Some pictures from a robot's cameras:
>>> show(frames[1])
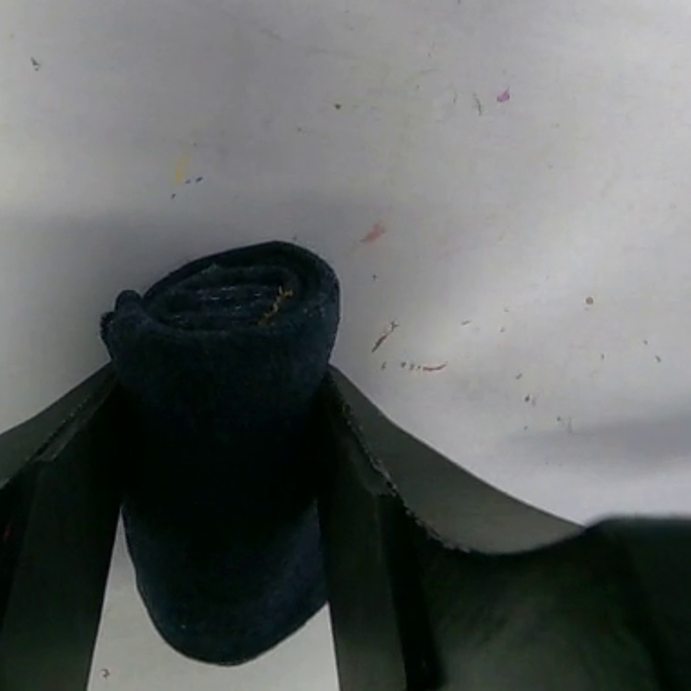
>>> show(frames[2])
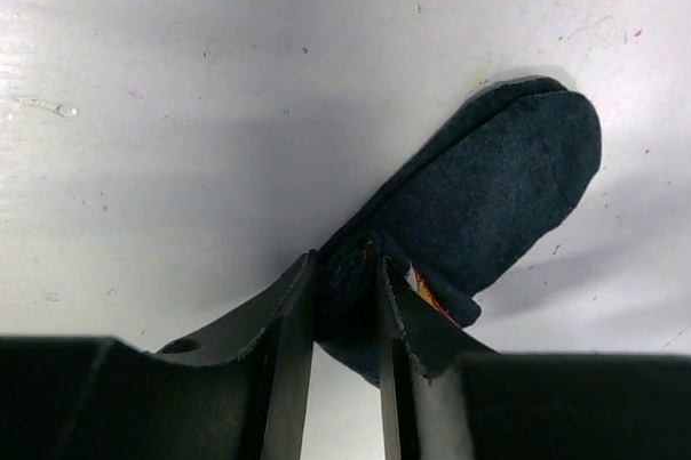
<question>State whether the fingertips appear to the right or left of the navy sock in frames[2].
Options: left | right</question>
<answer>left</answer>
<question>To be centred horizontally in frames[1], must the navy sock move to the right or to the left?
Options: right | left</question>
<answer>right</answer>
